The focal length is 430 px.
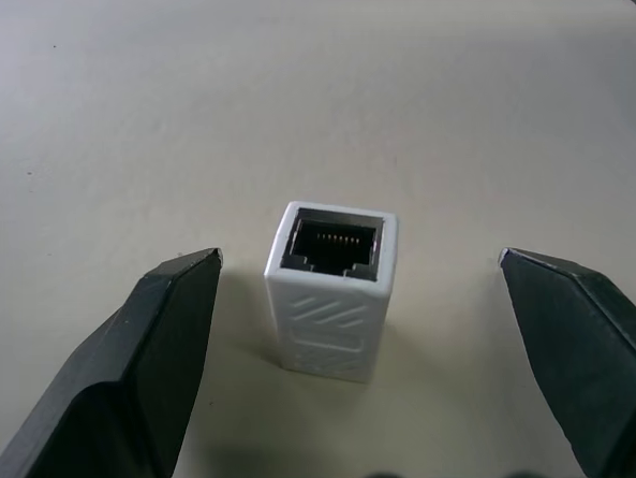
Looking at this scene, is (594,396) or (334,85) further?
(334,85)

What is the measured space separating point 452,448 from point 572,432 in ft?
0.074

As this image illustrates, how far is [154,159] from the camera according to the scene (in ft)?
0.460

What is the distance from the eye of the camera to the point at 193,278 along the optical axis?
0.083 m

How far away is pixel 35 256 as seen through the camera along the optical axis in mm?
115

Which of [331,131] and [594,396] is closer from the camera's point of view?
[594,396]

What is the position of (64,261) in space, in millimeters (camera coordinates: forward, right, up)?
(114, -68, -6)

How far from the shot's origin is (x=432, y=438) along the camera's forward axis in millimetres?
85

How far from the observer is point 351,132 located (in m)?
0.148

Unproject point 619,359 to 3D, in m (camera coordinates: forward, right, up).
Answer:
(0.062, 0.046, -0.018)

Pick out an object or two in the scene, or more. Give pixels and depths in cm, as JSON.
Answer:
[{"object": "white coupler", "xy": [331, 289], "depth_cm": 7.5}]

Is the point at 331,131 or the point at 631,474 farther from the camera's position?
the point at 331,131

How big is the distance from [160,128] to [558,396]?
142mm

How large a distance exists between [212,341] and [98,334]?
0.036m

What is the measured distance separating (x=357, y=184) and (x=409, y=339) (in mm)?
53

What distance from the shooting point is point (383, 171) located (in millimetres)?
135

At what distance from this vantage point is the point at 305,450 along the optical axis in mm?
84

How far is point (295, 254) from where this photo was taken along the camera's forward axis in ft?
0.268
